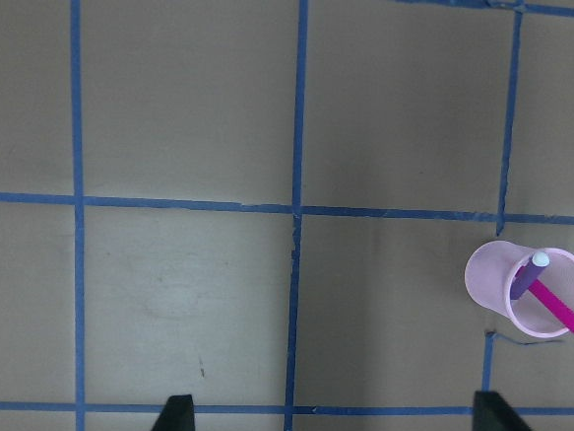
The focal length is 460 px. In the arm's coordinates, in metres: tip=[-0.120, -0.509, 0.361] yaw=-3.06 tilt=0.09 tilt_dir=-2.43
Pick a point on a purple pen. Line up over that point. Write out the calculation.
Purple pen: pixel (541, 260)
Spot straight below the gripper: (286, 268)
Offset right in the image ≈ 0.237 m
Offset up in the image ≈ 0.015 m
Image right, in the arm's axes = (cos(yaw), sin(yaw)) = (cos(-3.06), sin(-3.06)) = (-0.997, -0.082)
Image up, in the arm's axes = (-sin(yaw), cos(yaw)) = (0.082, -0.997)
Move = offset right * image right + offset up * image up = 0.237 * (-0.997, -0.082) + 0.015 * (0.082, -0.997) = (-0.235, -0.034) m
Target = tip + move = (-0.120, -0.509) + (-0.235, -0.034) = (-0.355, -0.543) m
Distance to move = sqrt((-0.235)^2 + (-0.034)^2) = 0.237 m
Lined up before the move (within 0.02 m)? 0.237 >= 0.02, so no
